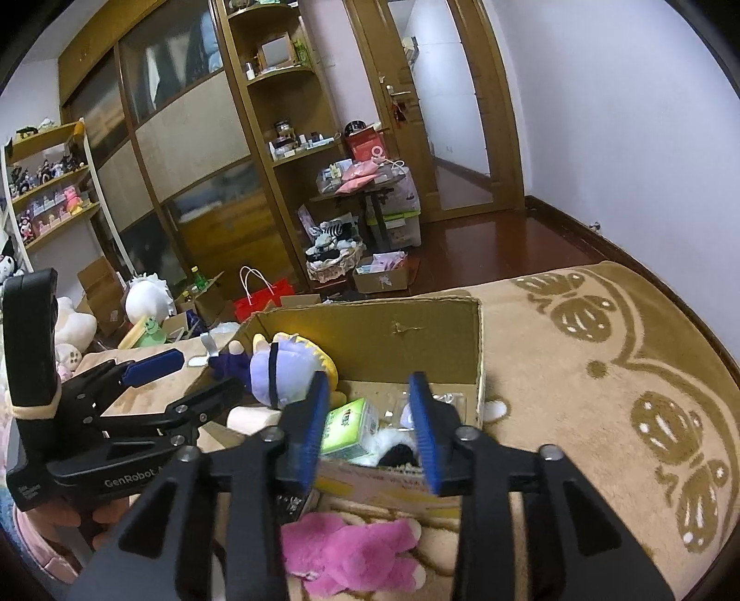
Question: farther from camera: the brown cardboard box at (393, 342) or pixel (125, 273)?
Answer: That would be pixel (125, 273).

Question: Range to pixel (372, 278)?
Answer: 125 centimetres or so.

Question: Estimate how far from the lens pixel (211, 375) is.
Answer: Somewhere near 24 centimetres.

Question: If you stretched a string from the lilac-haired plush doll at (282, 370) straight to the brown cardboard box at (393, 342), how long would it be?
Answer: Somewhere around 10 centimetres.

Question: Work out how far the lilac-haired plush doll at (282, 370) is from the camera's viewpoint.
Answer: I'd estimate 22 centimetres.

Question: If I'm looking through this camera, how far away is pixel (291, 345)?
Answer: 23 centimetres or so.

